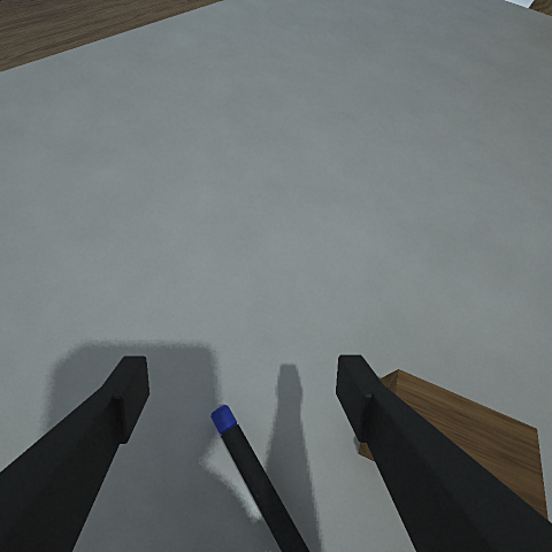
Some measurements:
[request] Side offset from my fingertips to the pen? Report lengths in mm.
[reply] right 6
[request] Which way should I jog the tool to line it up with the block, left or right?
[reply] right
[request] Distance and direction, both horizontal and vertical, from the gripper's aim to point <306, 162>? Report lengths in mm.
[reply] right 52, up 83
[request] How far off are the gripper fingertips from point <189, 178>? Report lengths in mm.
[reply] 161
